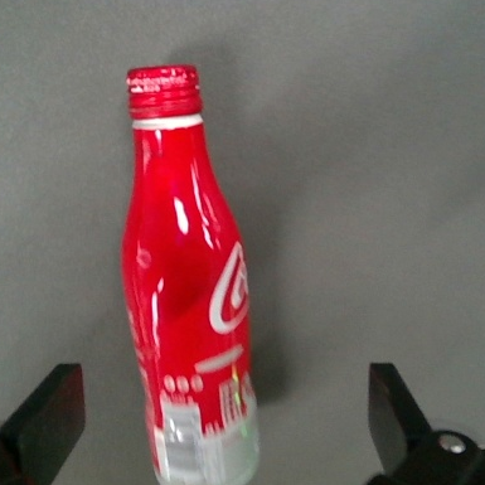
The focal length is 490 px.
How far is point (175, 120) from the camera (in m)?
0.168
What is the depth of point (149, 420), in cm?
20.2
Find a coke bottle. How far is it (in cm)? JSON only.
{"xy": [185, 284], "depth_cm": 17.5}
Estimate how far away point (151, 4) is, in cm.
19.5
